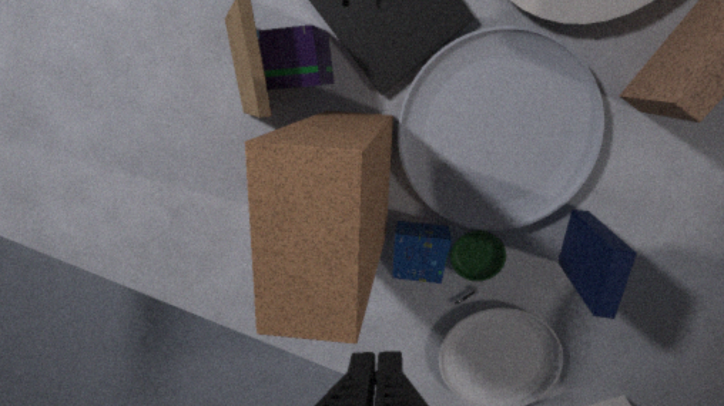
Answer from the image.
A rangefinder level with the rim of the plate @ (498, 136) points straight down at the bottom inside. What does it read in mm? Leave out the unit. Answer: 10
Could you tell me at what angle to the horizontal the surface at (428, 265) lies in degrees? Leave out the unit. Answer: 30
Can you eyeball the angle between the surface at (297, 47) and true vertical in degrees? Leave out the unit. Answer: 90
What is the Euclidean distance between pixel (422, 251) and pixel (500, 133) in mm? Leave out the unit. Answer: 138
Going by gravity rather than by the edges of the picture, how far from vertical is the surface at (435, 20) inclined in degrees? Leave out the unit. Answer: 90
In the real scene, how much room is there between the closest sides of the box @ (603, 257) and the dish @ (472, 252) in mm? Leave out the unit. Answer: 56
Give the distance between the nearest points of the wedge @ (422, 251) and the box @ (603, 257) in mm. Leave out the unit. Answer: 118
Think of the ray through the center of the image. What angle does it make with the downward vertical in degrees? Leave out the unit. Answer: 20
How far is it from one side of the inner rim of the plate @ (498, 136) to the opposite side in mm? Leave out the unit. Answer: 184
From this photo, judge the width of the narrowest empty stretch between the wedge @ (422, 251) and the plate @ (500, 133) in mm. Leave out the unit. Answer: 10
